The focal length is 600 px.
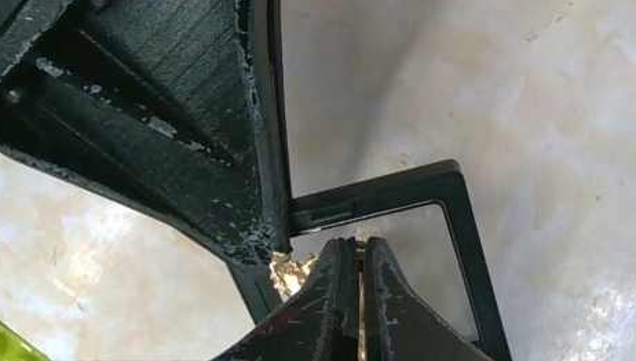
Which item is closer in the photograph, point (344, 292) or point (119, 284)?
point (344, 292)

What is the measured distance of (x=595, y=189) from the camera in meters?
0.179

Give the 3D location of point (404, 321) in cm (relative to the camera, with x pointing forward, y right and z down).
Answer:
(9.1, 1.3, 2.2)

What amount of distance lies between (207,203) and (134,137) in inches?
0.93

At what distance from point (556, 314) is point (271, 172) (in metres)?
0.103

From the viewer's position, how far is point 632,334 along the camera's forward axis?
0.175m

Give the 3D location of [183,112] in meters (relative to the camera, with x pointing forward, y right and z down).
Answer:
(0.136, -0.029, -0.015)

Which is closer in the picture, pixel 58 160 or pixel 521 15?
pixel 58 160

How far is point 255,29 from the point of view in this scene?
4.71 inches

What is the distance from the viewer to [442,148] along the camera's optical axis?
0.191 m

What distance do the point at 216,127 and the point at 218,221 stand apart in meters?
0.027

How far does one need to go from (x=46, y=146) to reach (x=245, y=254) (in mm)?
54

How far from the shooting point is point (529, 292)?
0.183 metres

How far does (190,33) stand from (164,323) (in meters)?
0.122

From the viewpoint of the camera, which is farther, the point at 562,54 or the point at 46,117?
the point at 562,54

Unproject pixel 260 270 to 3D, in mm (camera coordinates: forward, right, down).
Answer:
(163, -15, 24)

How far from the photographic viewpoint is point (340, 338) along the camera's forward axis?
0.089 m

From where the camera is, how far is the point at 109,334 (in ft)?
0.716

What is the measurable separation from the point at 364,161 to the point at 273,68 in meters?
0.066

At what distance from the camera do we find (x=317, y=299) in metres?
0.101

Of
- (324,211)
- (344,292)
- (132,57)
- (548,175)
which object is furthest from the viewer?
(548,175)

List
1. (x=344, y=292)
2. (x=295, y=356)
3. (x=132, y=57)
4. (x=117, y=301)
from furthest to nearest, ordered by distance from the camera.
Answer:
(x=117, y=301), (x=132, y=57), (x=344, y=292), (x=295, y=356)

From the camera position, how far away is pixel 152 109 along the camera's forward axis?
0.133m
